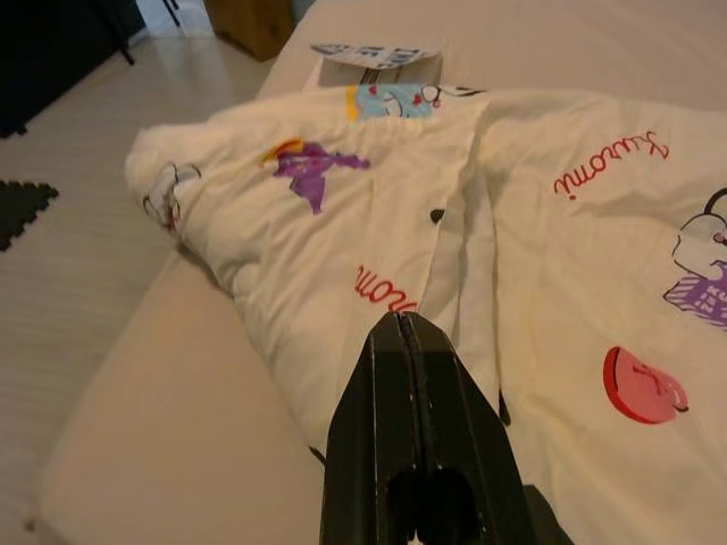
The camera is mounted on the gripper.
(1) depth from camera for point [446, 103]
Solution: 0.596m
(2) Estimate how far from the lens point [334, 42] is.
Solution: 0.820m
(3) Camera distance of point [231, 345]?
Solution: 0.487m
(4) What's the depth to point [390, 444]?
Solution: 0.070m
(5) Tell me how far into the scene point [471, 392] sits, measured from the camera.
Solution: 0.081m
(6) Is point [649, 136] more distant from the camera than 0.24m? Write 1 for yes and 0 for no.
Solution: 1
